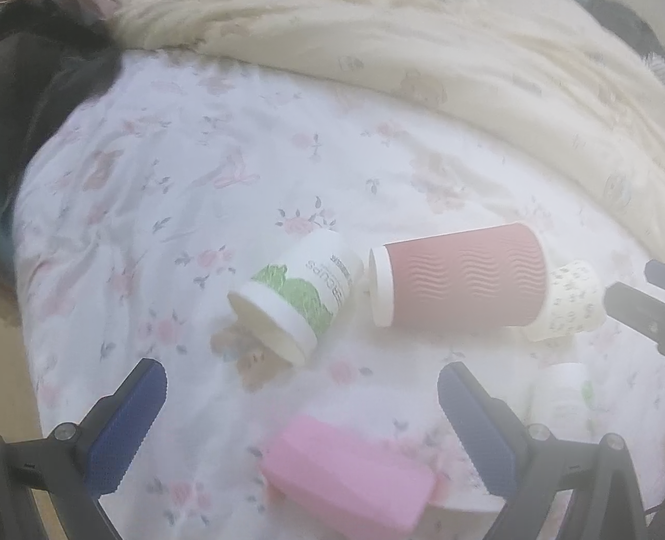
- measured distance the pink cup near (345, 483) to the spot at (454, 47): 47.2 centimetres
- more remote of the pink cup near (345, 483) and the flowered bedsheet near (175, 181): the flowered bedsheet
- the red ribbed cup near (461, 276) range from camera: 20.2 centimetres
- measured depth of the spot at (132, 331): 22.1 centimetres
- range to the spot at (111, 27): 45.9 centimetres
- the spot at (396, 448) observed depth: 20.5 centimetres
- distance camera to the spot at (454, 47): 32.5 centimetres
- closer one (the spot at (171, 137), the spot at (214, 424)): the spot at (214, 424)
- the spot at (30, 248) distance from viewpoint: 23.5 centimetres
